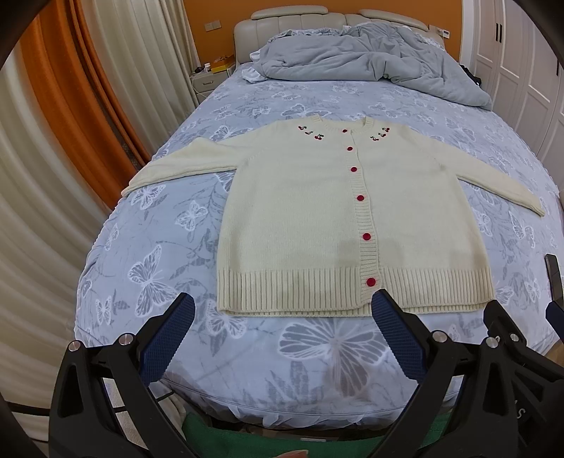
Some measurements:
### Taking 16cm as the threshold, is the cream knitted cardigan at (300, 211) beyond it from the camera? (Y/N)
Y.

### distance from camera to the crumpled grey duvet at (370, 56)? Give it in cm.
79.0

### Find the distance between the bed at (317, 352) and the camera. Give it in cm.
24.6

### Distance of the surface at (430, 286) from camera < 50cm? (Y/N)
Y.

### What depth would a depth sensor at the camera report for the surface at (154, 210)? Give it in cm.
43.8

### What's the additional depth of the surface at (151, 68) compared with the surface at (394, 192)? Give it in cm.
63.7

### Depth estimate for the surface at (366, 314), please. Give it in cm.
26.3

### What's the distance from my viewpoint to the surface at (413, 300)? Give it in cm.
25.5

